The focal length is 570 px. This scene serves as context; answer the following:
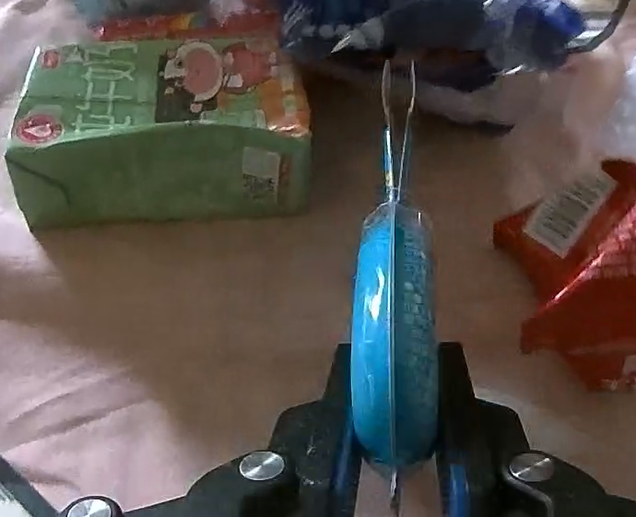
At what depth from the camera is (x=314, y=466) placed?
8.3cm

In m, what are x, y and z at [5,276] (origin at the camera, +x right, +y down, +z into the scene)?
(-0.088, 0.006, 0.143)

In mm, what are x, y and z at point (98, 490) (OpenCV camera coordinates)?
(-51, 53, 116)

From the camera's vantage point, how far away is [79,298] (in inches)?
5.65

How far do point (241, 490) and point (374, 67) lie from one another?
121 millimetres

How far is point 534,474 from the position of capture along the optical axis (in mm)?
75

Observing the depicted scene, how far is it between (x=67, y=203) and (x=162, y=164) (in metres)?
0.030

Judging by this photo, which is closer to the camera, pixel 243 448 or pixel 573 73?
pixel 243 448

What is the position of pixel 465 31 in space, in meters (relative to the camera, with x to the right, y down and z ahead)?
(0.041, -0.064, 0.149)

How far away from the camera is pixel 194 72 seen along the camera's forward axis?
16.0cm

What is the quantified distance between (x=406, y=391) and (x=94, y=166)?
4.06 inches

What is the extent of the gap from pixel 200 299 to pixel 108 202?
1.50 inches

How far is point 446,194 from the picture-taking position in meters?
0.179

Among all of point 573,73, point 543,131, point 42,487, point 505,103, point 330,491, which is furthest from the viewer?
point 573,73

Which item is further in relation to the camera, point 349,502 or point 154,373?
point 154,373

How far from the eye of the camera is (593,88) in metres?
0.230

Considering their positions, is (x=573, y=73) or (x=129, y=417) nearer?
(x=129, y=417)

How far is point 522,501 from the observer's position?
0.073 m

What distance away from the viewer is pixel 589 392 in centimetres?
14.2

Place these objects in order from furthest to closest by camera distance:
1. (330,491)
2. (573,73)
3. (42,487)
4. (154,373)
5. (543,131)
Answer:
(573,73), (543,131), (154,373), (42,487), (330,491)

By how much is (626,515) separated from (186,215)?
5.22 inches

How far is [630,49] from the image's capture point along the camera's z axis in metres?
0.258

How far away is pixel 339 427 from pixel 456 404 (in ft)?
0.067
